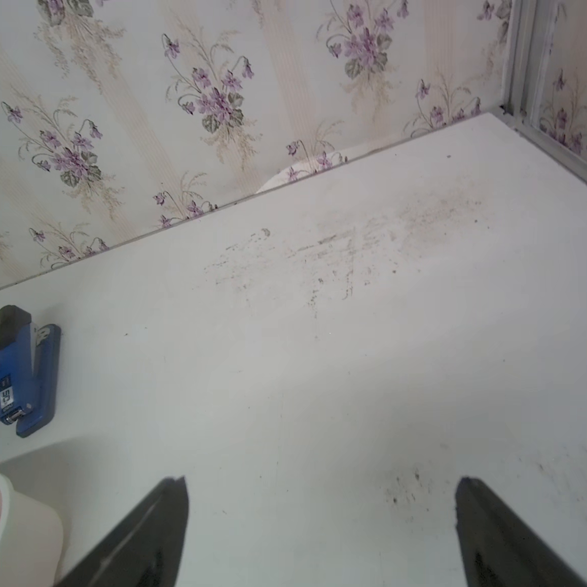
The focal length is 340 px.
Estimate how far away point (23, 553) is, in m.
0.23
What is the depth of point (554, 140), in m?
0.51
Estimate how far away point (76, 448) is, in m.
0.33
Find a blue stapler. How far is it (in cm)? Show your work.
Pixel: (24, 347)
Edges: (18, 435), (28, 313)
Span in the image = √((28 - 18)² + (435 - 313)²) = 122 px
Physical span ≈ 14.1 cm
Depth = focal length × physical span / span in the image = 340 × 14.1 / 122 = 39.3 cm
